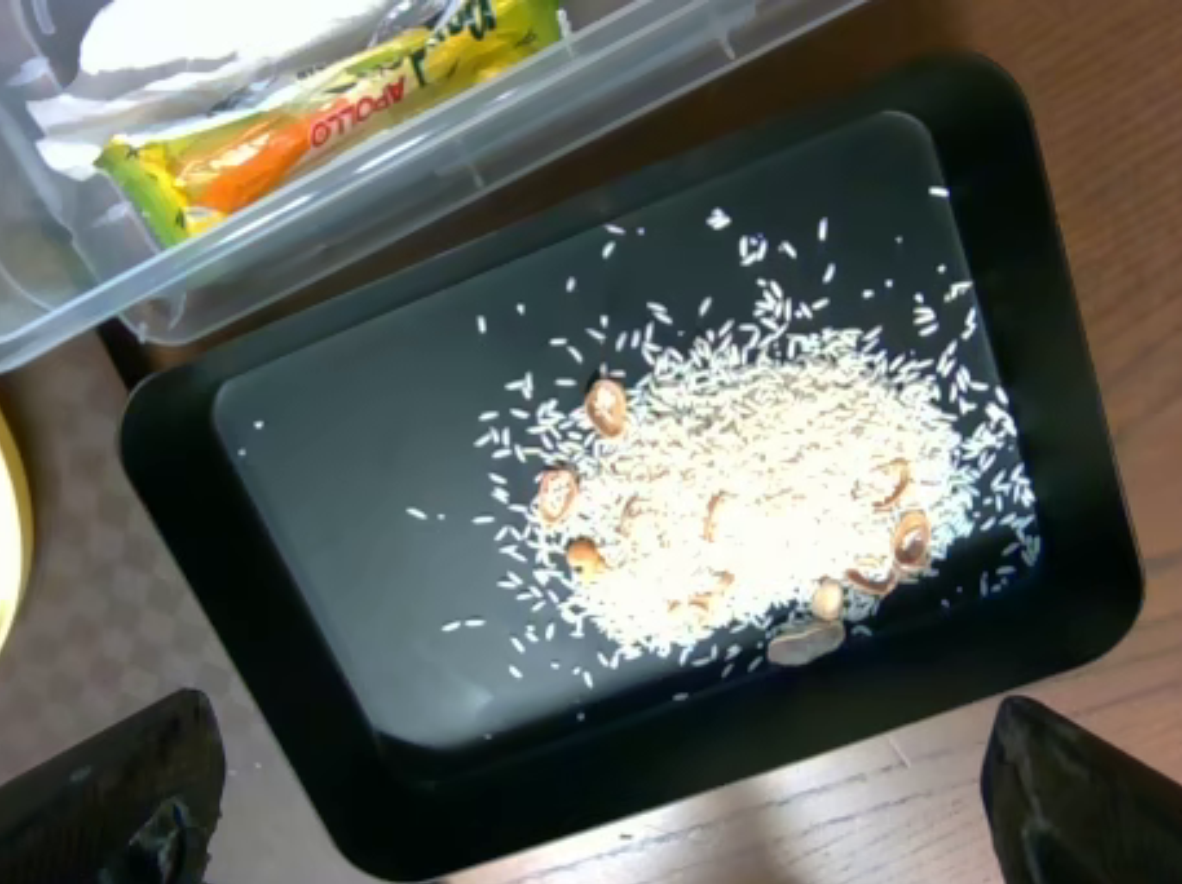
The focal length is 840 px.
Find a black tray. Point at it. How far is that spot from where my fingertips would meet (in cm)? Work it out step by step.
Where the fingertips would meet: at (590, 769), depth ≈ 9.5 cm
Black tray: at (459, 761), depth ≈ 31.5 cm
Forward = object depth - fingertip depth = 31.5 - 9.5 = 22.0 cm
Right of the fingertips ≈ -5.0 cm
Down from the fingertips ≈ 7.8 cm
Distance = sqrt(forward^2 + right^2 + down^2) = sqrt(22.0^2 + (-5.0)^2 + 7.8^2) = 23.9 cm
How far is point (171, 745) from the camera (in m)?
0.082
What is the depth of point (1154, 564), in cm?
29.3
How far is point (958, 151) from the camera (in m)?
0.247
